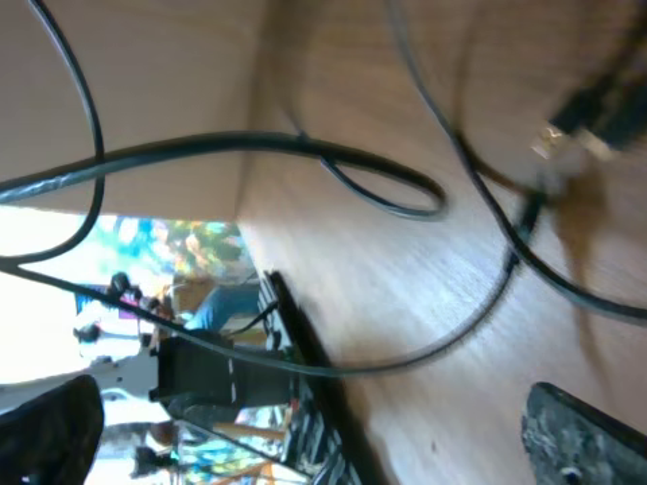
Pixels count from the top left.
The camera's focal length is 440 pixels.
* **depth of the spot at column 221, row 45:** 837mm
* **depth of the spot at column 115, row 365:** 435mm
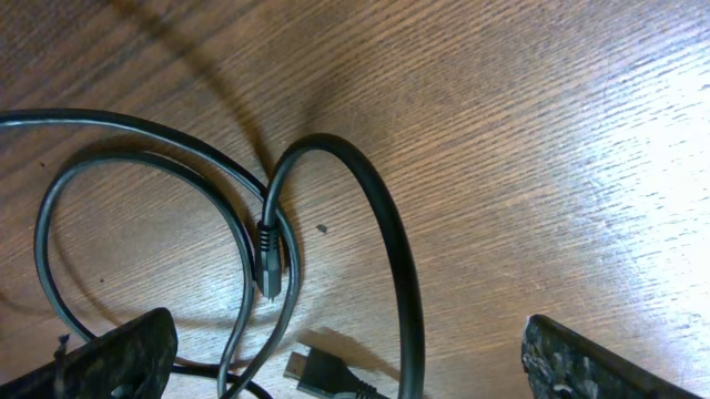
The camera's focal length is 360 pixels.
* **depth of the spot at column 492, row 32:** 116mm
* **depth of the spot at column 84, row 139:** 164mm
